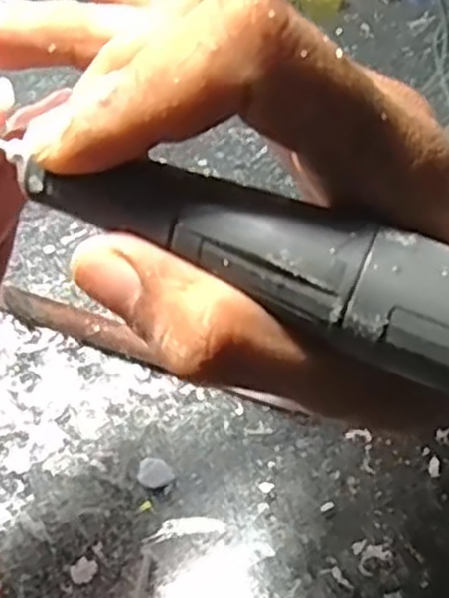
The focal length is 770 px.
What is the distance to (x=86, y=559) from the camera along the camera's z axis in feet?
0.808

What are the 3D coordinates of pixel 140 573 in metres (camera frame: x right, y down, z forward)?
(-0.025, 0.085, 0.242)

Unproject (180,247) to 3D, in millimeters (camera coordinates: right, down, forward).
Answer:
(-8, -10, 152)

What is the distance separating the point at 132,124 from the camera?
138 mm

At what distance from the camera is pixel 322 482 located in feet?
0.832

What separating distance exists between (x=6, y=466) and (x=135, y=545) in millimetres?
57

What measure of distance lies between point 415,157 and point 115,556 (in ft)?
0.538

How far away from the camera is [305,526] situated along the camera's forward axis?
24.5 centimetres

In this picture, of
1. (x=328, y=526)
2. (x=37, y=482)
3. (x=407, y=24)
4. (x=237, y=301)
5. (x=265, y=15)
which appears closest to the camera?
(x=265, y=15)

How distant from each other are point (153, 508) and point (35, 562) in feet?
0.128

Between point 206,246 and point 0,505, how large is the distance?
0.513 ft

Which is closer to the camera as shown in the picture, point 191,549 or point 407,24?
point 191,549

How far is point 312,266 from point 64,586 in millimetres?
153

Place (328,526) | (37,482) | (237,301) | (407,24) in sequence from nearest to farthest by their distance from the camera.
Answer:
(237,301) → (328,526) → (37,482) → (407,24)

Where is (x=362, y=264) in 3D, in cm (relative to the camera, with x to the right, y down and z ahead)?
(2.6, -0.6, 14.0)

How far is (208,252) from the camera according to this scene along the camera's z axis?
0.149 meters

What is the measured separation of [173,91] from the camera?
0.437ft

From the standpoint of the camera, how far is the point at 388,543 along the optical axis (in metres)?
0.237

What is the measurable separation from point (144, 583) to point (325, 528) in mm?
58

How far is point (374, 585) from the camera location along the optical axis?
0.229m

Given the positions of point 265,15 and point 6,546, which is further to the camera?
point 6,546

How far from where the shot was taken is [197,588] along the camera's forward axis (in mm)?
238
